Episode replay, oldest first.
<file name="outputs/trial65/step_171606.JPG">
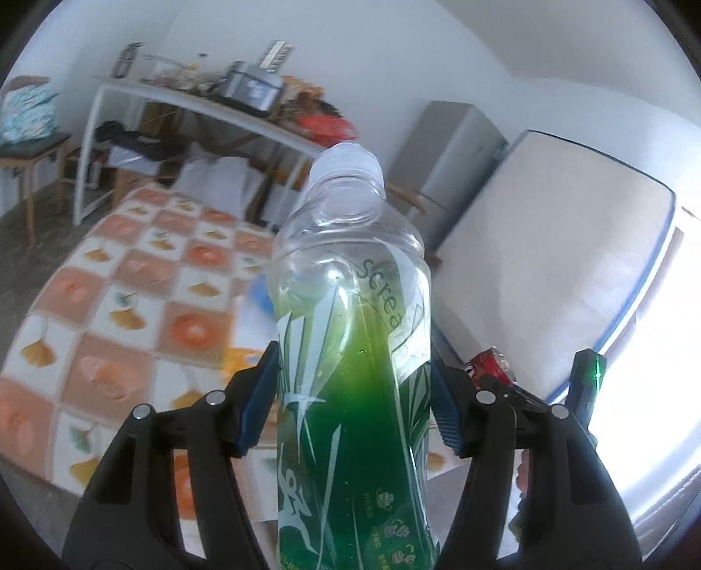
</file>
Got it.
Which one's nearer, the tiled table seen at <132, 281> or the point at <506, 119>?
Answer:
tiled table seen at <132, 281>
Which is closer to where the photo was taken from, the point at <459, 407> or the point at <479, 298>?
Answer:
point at <459, 407>
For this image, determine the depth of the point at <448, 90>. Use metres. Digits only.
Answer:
2.04
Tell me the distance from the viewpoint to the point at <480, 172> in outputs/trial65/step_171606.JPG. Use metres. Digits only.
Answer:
1.98
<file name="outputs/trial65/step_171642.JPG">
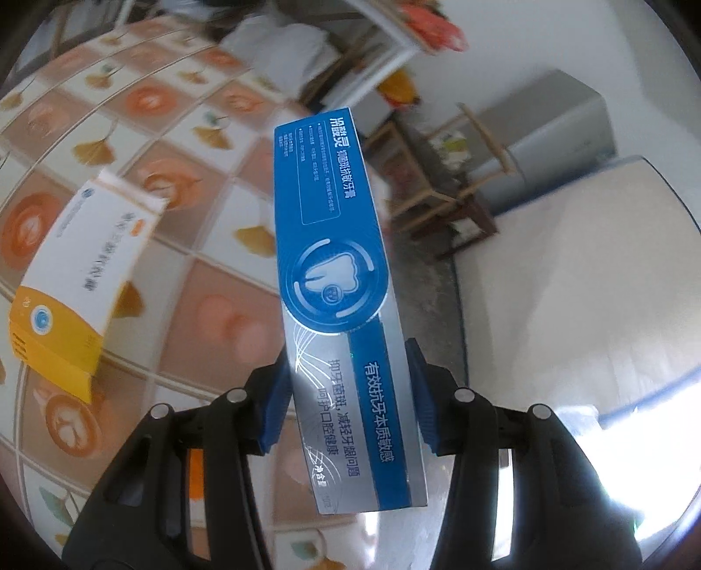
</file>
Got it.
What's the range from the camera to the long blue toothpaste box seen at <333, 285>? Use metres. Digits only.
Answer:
0.11
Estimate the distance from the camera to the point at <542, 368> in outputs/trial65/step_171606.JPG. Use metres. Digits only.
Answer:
1.18
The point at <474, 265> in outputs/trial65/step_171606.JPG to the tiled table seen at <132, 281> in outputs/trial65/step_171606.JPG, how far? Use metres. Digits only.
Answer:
1.93
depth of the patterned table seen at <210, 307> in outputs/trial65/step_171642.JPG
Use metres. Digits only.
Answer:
0.18
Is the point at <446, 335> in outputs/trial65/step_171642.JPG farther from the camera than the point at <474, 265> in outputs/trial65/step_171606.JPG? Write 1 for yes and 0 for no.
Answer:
0
